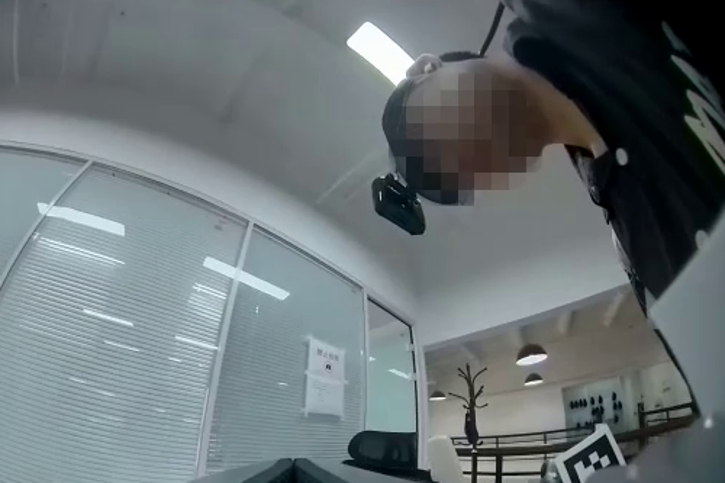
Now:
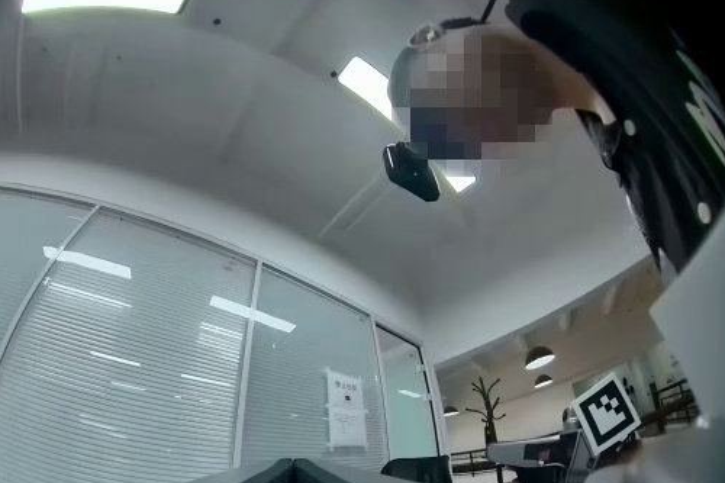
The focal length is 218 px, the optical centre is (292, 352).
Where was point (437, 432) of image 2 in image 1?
[418, 413]
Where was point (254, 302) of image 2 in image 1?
[241, 263]
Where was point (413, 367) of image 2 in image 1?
[403, 346]
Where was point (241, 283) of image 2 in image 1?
[230, 243]
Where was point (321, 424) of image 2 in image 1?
[299, 390]
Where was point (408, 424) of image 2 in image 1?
[389, 400]
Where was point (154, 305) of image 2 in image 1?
[139, 261]
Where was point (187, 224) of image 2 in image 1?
[180, 181]
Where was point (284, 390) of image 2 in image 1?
[264, 353]
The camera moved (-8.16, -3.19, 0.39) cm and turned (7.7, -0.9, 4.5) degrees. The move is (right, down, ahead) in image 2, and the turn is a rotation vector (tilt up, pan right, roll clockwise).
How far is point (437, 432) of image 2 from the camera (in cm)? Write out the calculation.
Same point in image 1: (418, 413)
Lens distortion: too large to triangulate
Depth by eye: about 187.4 cm
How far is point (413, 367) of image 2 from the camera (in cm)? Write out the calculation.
Same point in image 1: (403, 346)
Lens distortion: too large to triangulate
Depth by eye: about 208.7 cm
